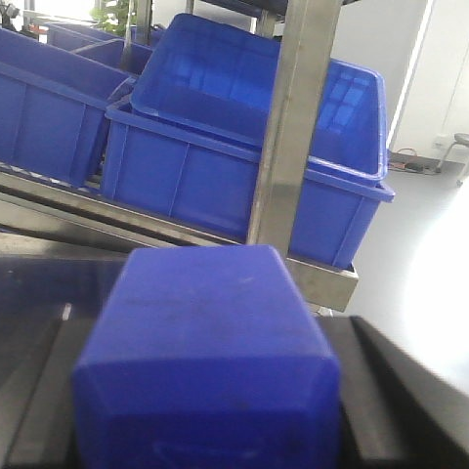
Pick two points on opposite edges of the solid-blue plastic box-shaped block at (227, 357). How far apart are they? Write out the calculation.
Real size ≈ 3.9 cm
Edge pixels: (80, 357), (335, 357)
Apparent size = 335 - 80 = 255 px
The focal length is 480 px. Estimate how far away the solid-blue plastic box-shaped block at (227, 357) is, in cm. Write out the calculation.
Depth = focal length · real size / apparent size = 480 · 3.9 / 255 = 7.3 cm
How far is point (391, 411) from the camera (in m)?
0.079
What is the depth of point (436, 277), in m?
2.313
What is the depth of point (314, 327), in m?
0.080
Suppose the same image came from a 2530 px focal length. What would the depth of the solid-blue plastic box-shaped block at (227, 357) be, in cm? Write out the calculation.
Depth = focal length · real size / apparent size = 2530 · 3.9 / 255 = 38.7 cm
